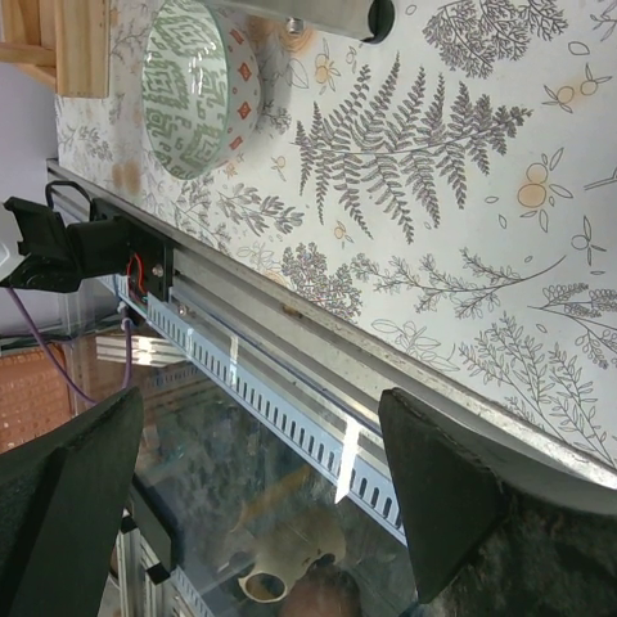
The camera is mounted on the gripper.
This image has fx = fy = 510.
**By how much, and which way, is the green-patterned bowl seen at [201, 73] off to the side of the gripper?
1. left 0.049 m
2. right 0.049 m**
1

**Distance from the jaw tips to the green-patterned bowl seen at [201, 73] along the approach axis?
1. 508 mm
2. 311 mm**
2

